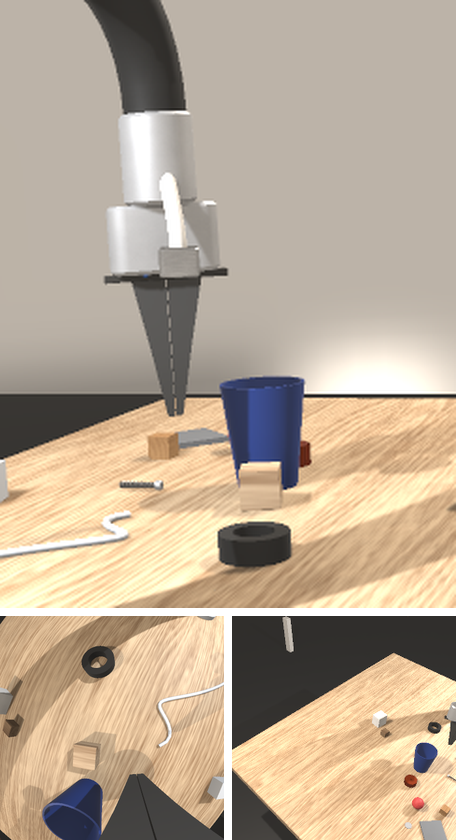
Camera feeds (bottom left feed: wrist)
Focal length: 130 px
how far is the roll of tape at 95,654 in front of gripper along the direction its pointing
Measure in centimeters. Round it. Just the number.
7
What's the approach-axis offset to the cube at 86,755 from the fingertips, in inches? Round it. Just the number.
2
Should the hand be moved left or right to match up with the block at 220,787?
right
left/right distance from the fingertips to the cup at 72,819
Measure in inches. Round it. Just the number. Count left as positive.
+4
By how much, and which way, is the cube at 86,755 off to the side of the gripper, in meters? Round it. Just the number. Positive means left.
+0.07
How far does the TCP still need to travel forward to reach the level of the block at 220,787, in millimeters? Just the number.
50
